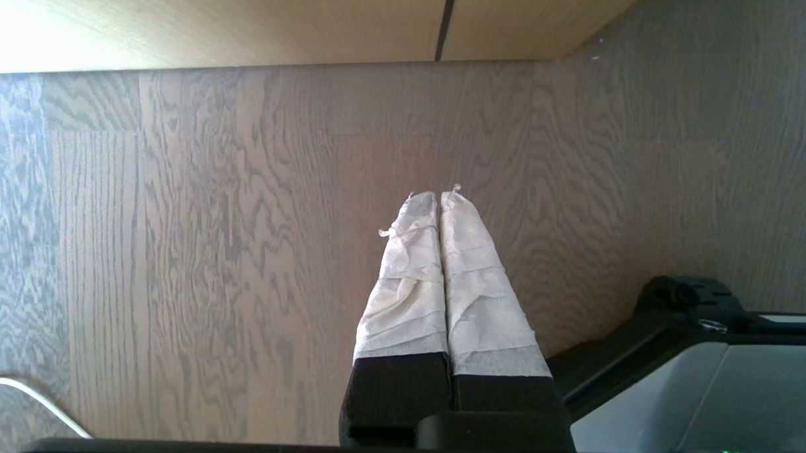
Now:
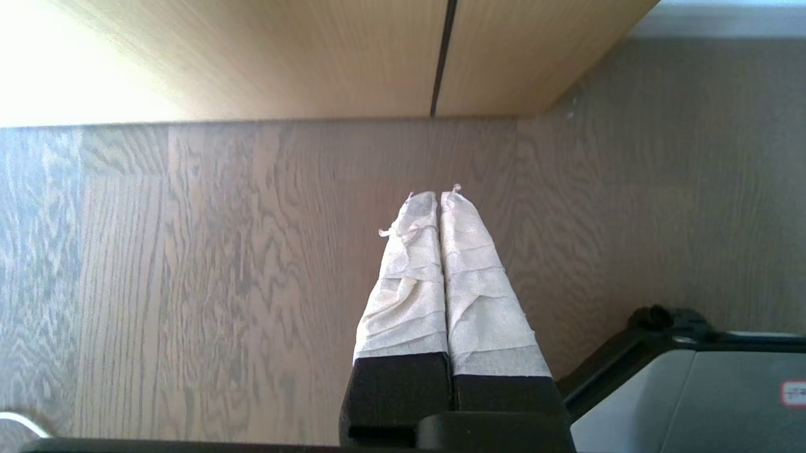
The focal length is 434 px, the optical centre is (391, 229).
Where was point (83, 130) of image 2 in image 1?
[41, 78]
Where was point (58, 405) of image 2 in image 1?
[53, 371]
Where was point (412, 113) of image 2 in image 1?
[415, 59]
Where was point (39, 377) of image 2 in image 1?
[30, 343]
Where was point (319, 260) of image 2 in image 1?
[313, 223]
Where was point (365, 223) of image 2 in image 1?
[362, 181]
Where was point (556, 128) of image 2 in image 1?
[578, 73]
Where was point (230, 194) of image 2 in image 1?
[213, 151]
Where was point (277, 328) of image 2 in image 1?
[271, 294]
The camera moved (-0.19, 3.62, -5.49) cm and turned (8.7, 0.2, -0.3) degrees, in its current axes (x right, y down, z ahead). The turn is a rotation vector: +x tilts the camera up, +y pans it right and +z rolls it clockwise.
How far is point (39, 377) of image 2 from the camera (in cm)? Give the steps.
Same point in image 1: (30, 343)
Lens distortion: small
With the camera's turn undone = (30, 343) rotated by (-8.7, -0.2, 0.3) degrees = (7, 415)
Parallax in y = 415 − 377 = 38 px
Pixels from centre = 415 − 229 = 186 px
Depth = (focal length × move down − pixels from centre × move ahead) / parallax = (434 × 3.62 − 186 × (-5.49)) / 38 = (1571.08 − (-1021.14)) / 38 = 2592.22 / 38 = 68.2 cm
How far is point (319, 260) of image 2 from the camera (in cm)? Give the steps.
Same point in image 1: (313, 223)
Lens distortion: small
With the camera's turn undone = (313, 223) rotated by (-8.7, -0.2, 0.3) degrees = (311, 289)
Parallax in y = 289 − 260 = 29 px
Pixels from centre = 289 − 229 = 60 px
Depth = (focal length × move down − pixels from centre × move ahead) / parallax = (434 × 3.62 − 60 × (-5.49)) / 29 = (1571.08 − (-329.4)) / 29 = 1900.48 / 29 = 65.5 cm
